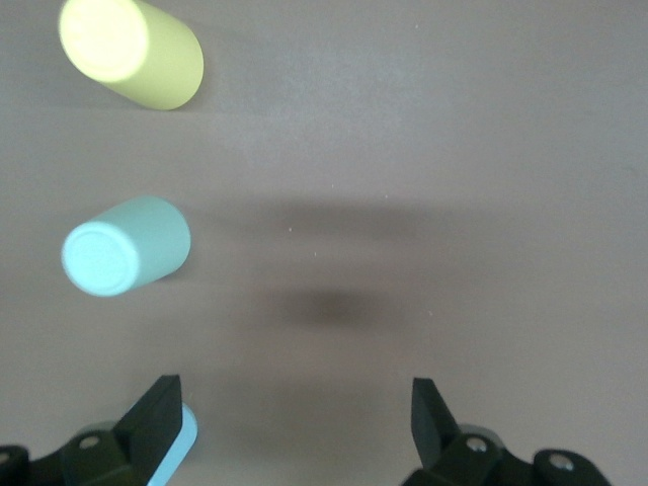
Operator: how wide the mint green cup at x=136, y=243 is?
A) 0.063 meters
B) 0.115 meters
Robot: A)
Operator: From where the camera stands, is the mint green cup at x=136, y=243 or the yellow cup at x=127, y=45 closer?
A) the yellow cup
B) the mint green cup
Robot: A)
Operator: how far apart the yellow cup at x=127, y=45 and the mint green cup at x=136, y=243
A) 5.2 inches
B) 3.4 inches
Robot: A)
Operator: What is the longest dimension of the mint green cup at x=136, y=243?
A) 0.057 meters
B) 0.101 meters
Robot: B)
